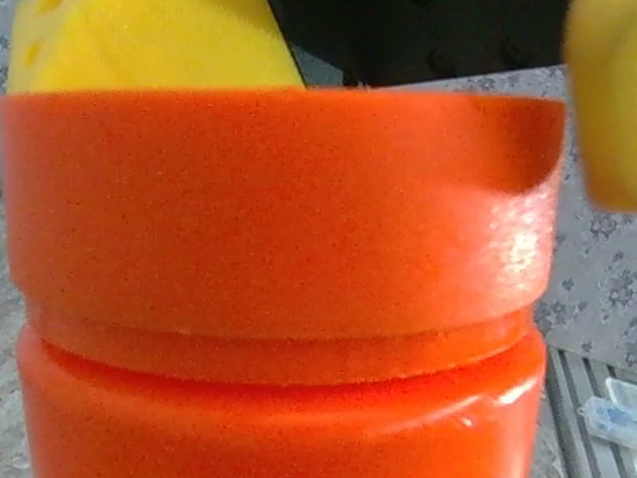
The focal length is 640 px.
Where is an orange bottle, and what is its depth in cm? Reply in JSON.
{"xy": [282, 351], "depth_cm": 4.3}
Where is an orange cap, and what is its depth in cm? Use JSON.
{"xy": [202, 234], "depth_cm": 4.0}
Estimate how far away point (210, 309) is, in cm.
4.2
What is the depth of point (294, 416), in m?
0.043
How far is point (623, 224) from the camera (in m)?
0.631
